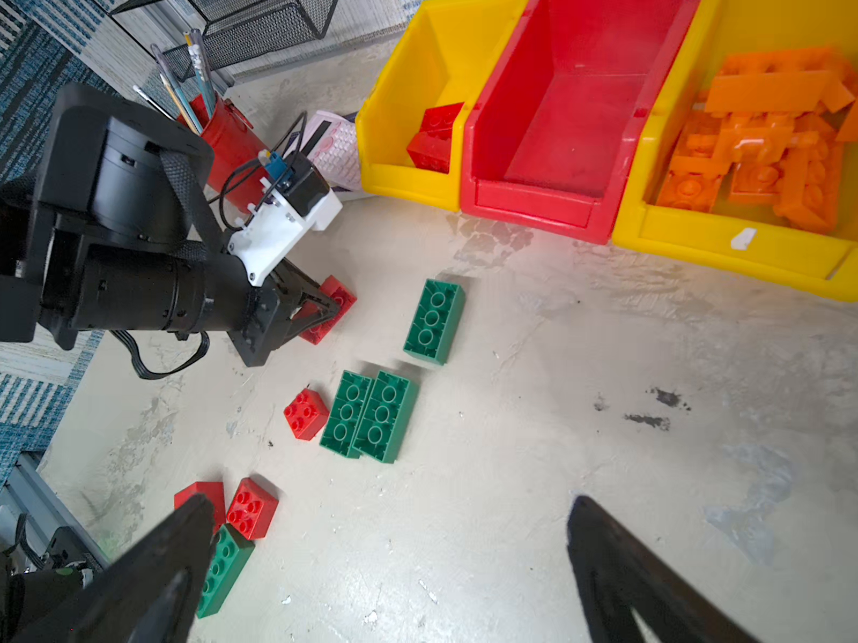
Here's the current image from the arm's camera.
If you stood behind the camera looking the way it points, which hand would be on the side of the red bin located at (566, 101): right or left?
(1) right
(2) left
1
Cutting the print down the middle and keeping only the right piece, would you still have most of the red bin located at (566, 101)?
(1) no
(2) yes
2
